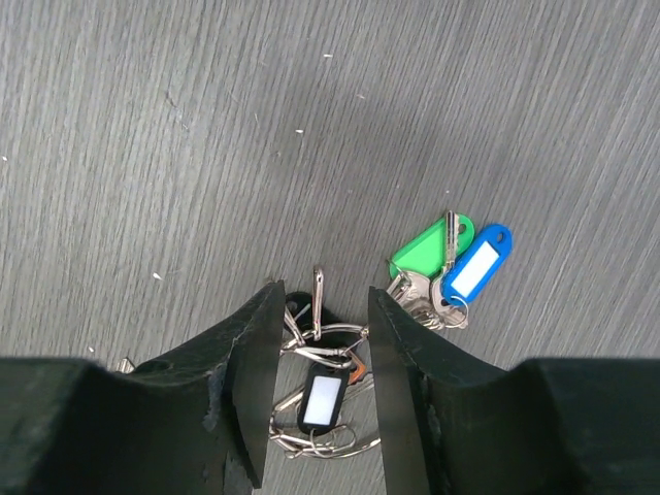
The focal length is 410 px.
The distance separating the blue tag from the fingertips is 10.4 centimeters.
